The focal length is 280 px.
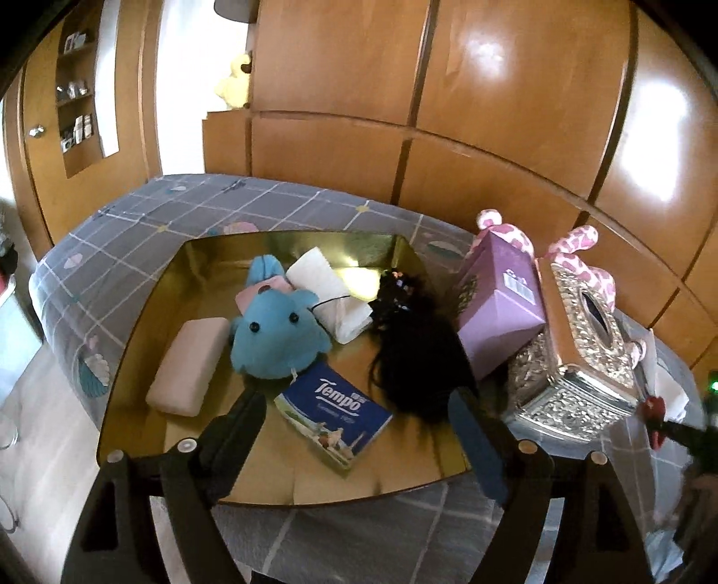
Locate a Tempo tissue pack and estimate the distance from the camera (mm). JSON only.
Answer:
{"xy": [332, 413], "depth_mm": 187}

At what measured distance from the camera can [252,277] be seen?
27.9 centimetres

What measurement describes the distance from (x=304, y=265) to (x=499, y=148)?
1.355ft

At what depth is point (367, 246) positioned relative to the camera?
33.8 cm

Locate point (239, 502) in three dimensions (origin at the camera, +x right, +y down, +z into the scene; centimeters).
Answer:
(-8.5, 13.7, 15.3)

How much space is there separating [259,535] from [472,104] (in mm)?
631

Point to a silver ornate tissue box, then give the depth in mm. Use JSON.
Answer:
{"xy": [579, 355], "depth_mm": 153}

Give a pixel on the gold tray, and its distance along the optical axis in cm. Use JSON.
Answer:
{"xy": [144, 360], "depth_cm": 19.4}

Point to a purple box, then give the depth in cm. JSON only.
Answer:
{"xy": [503, 297], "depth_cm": 19.1}

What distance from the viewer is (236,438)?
0.256ft

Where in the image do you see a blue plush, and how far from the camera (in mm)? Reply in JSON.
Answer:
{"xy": [278, 333], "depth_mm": 203}

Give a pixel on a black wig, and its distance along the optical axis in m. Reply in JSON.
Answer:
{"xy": [413, 351], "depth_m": 0.238}

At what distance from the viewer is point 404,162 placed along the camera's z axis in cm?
48.4

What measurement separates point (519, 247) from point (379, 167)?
344mm

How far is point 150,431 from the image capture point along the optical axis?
171mm

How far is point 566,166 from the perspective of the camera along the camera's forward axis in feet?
1.128

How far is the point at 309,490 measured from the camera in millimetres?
169

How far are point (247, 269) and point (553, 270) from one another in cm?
35.9

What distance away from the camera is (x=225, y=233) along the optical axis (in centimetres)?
39.5

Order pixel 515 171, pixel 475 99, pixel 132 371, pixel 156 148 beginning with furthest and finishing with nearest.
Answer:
pixel 156 148, pixel 515 171, pixel 475 99, pixel 132 371

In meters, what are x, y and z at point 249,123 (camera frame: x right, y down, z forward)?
(-0.262, -0.465, 0.524)

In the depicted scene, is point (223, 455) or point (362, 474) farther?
point (362, 474)

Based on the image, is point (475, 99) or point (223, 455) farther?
point (475, 99)
